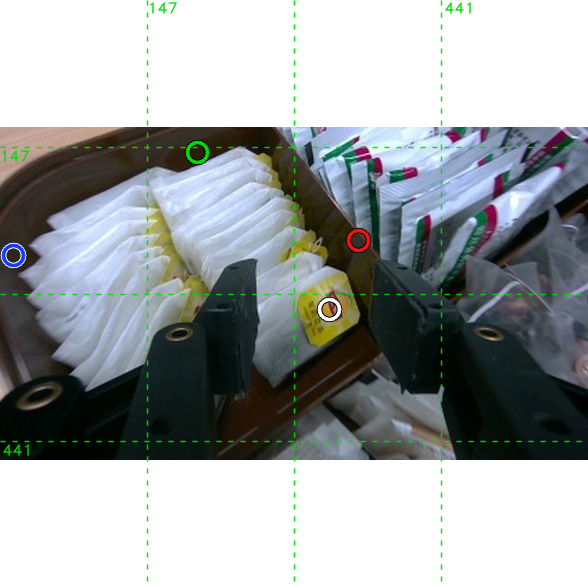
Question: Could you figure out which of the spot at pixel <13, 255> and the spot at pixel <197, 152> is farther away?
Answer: The spot at pixel <197, 152>.

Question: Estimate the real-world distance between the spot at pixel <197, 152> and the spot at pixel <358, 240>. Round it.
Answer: 9 cm.

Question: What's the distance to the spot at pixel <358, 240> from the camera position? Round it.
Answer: 13 cm.

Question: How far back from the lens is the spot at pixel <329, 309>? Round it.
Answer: 14 cm.

